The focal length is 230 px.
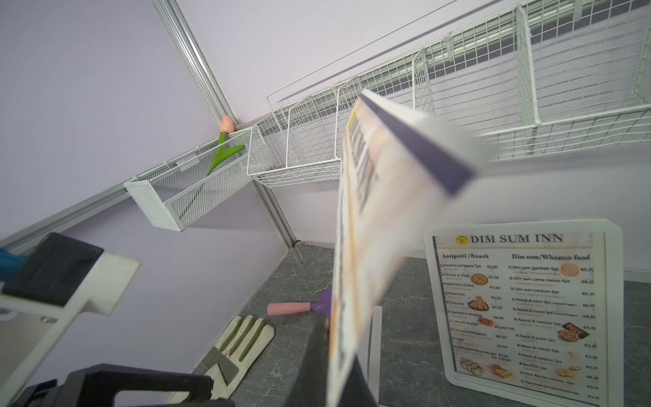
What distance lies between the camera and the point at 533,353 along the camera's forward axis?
26.3cm

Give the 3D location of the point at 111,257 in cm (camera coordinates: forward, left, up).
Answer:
(12.8, 12.2, -3.1)

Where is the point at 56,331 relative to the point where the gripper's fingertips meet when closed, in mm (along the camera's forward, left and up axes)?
(6, 121, -5)

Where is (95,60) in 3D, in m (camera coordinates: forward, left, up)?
(0.463, 0.472, 0.259)

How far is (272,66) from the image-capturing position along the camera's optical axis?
52.1cm

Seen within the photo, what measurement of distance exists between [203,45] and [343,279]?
72.8 centimetres

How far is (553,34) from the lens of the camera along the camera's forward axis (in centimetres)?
29.2

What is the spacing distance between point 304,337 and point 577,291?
0.426 m

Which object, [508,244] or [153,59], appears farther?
[153,59]

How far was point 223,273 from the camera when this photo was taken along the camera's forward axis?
63.1 cm

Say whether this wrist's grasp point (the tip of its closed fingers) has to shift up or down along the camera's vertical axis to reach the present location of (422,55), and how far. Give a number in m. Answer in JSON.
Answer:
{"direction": "up", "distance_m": 0.255}

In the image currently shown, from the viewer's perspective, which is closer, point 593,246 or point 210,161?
point 593,246

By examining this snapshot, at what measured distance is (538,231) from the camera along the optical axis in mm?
233

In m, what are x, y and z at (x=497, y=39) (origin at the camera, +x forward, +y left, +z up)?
(0.312, -0.233, 0.203)

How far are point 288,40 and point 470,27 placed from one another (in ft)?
1.086

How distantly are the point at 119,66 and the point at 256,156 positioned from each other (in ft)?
1.096

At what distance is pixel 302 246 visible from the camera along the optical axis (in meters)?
0.753

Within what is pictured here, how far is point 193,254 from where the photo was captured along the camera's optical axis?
578 mm

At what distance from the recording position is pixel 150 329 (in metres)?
0.493

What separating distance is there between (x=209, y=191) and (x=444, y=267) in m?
0.442

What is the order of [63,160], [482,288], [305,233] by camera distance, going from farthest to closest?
1. [305,233]
2. [63,160]
3. [482,288]

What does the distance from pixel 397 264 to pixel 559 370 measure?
0.344m

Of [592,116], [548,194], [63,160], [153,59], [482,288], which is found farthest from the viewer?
[153,59]

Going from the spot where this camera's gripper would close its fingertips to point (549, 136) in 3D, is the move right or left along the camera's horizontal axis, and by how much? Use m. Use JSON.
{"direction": "right", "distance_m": 0.216}

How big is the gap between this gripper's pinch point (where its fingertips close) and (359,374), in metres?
0.033

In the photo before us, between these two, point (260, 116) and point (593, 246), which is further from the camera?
point (260, 116)

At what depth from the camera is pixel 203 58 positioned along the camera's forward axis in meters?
0.611
